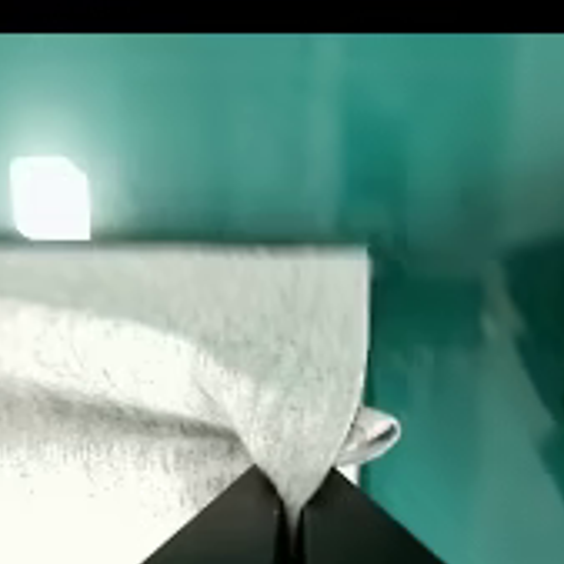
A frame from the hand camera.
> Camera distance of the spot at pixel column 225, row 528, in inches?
About 4.7 inches
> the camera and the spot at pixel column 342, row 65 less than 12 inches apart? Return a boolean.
True
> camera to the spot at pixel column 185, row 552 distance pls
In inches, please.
About 4.4 inches
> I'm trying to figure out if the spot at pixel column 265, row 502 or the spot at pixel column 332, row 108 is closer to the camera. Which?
The spot at pixel column 265, row 502
